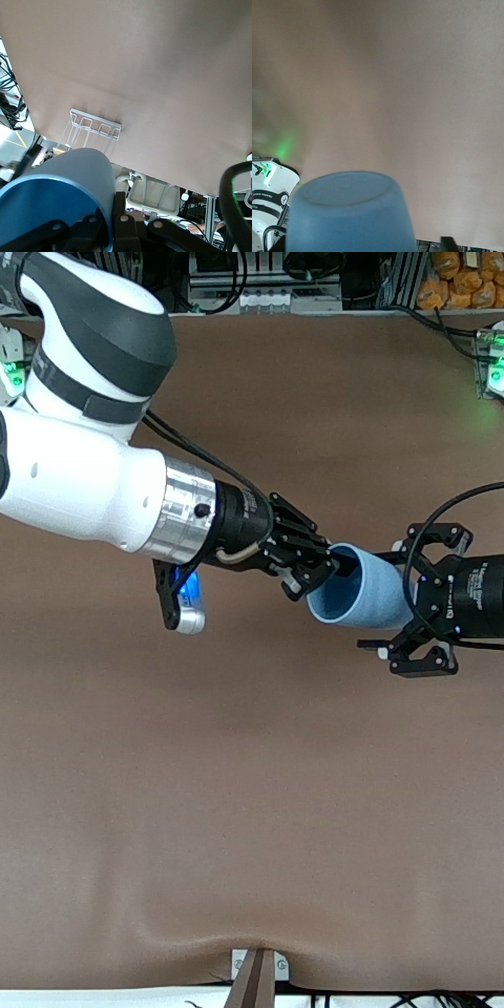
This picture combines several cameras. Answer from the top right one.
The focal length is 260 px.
What distance separates the cup seen at (349,244) from the camera? around 118 mm
what correction lines the end effector up with the cup seen at (349,244)? horizontal and vertical left: 6 mm, up: 25 mm
